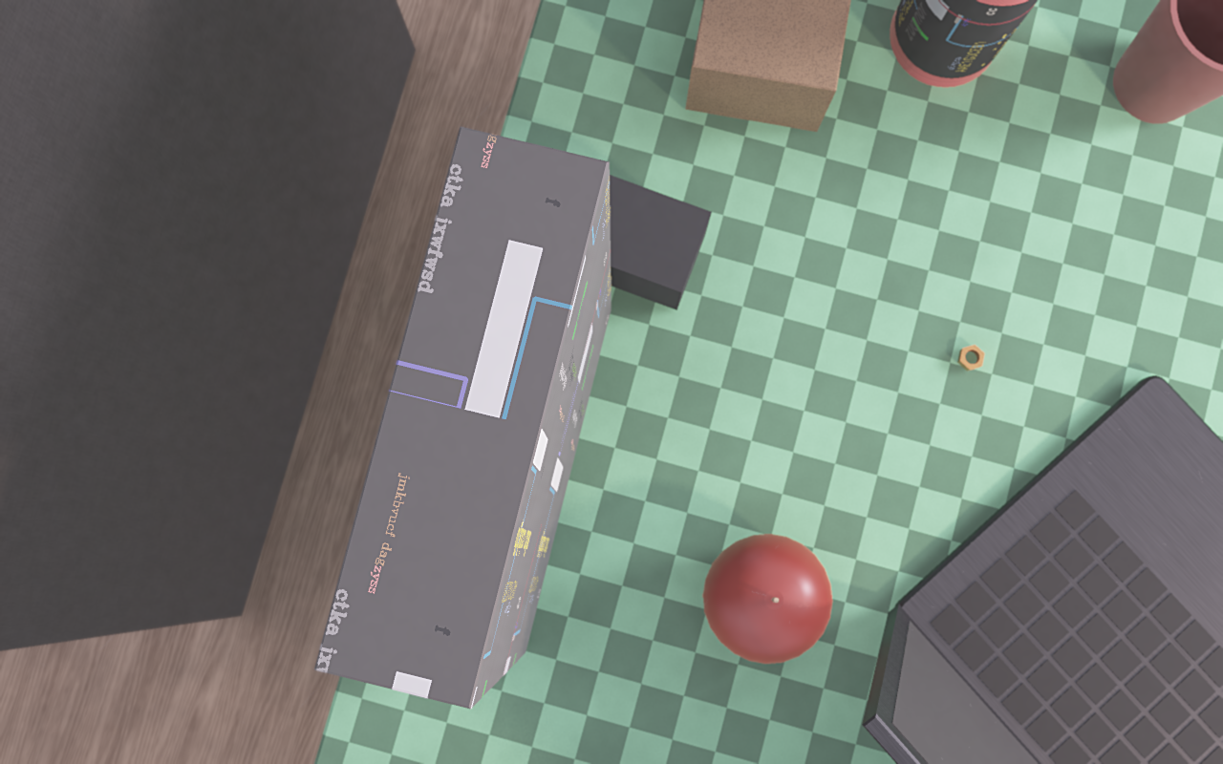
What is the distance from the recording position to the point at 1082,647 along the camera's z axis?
0.75m

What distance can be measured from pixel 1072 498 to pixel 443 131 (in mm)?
1173

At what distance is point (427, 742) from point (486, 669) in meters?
0.28

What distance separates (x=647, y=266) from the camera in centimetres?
74.0

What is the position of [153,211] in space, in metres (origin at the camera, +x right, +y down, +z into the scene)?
(-0.361, -0.135, 1.083)

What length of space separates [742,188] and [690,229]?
0.242 feet

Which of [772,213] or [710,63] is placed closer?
[710,63]

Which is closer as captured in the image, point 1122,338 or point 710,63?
point 710,63

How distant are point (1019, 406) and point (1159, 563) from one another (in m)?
0.11

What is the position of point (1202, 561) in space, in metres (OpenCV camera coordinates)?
(0.327, 0.099, 0.760)

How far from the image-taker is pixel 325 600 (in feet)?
5.54

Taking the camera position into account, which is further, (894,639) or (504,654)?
(894,639)

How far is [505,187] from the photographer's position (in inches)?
19.54

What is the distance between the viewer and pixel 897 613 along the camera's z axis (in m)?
0.74

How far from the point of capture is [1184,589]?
0.76 metres

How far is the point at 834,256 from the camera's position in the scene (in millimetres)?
795

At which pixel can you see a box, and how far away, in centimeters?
(478, 425), 48.5 centimeters

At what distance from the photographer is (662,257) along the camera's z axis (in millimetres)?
740
